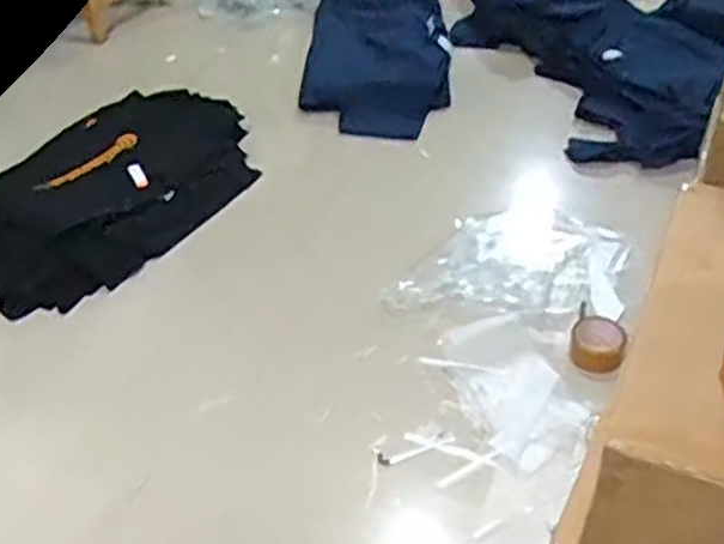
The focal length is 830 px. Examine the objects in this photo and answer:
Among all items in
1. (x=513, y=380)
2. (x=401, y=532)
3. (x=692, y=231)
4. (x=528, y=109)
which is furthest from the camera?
(x=528, y=109)

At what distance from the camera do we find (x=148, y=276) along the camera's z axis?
1.769 meters

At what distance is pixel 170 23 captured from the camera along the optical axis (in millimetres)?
2585

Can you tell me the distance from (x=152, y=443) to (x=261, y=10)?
152.0cm

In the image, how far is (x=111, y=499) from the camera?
57.32 inches

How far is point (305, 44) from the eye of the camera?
246.8 centimetres

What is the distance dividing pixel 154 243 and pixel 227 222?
0.199 meters

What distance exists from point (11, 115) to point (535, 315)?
5.123 feet

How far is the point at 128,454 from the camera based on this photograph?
5.075 feet

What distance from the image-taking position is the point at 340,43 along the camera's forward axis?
7.313 ft

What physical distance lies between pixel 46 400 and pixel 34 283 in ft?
0.841

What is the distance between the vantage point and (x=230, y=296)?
1855 millimetres

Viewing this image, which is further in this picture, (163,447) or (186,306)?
(186,306)

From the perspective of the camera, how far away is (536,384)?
1.474 meters

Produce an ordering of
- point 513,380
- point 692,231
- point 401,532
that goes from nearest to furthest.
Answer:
1. point 692,231
2. point 401,532
3. point 513,380

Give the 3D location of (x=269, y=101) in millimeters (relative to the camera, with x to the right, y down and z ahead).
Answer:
(-249, -461, 2259)

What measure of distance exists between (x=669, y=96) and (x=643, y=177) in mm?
223

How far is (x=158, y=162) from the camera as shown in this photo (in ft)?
6.222

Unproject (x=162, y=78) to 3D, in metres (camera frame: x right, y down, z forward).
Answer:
(-0.588, -0.569, 2.462)

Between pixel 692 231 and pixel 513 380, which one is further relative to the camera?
pixel 513 380

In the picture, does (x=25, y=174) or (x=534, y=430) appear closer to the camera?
(x=534, y=430)

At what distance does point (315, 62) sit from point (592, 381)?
1.255m

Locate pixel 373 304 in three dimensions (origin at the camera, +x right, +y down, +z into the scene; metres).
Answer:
(0.024, 0.065, 1.655)
